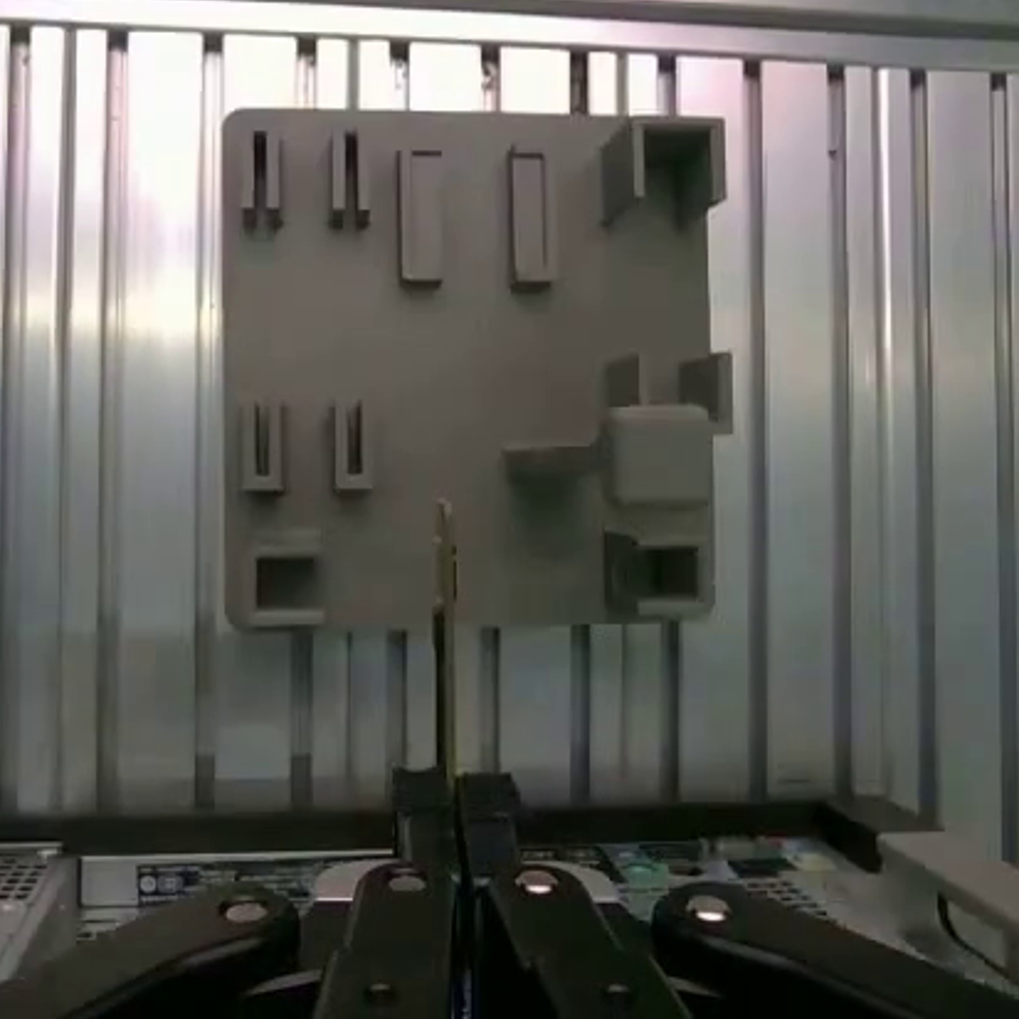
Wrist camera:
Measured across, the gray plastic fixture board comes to 201mm.
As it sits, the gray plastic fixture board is 145mm tall.
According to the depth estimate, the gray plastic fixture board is 412mm from the camera.
